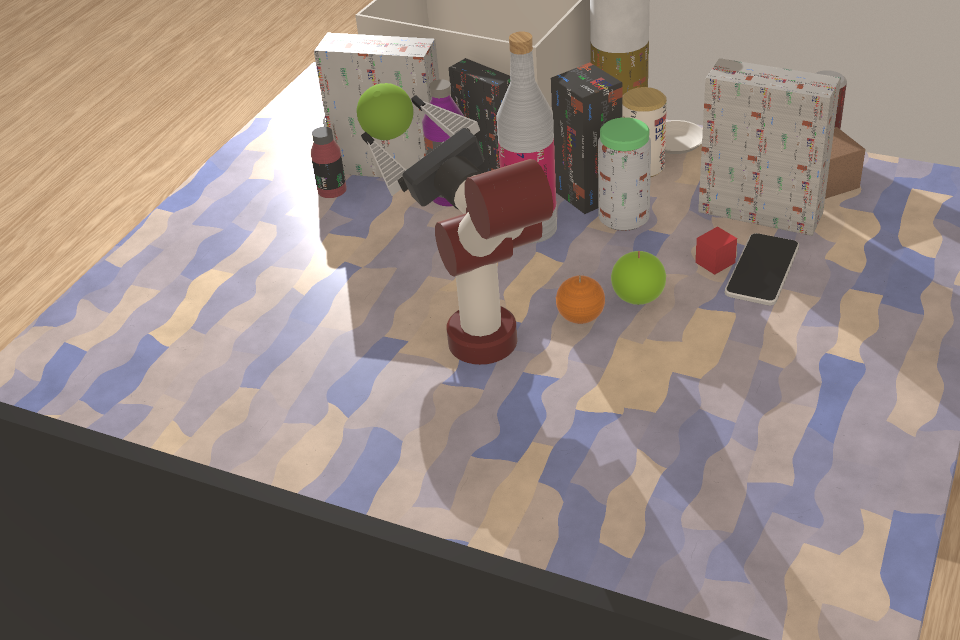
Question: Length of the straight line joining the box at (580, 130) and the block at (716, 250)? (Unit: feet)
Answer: Approximately 0.8 ft.

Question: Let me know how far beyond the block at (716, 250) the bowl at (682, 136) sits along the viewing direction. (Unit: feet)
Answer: Approximately 1.0 ft.

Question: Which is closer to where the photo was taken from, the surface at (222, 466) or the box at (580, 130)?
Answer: The surface at (222, 466).

